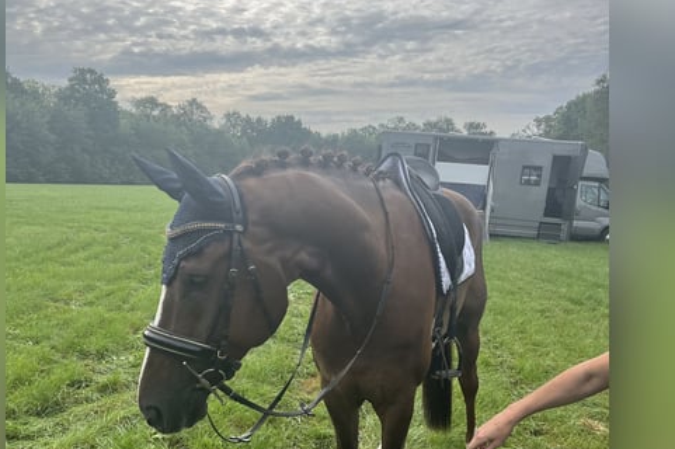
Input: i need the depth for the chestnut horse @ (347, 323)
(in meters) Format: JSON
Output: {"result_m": 2.27}
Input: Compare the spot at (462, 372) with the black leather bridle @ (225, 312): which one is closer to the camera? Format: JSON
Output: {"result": "black leather bridle @ (225, 312)"}
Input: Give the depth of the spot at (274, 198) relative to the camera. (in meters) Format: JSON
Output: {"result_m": 2.00}
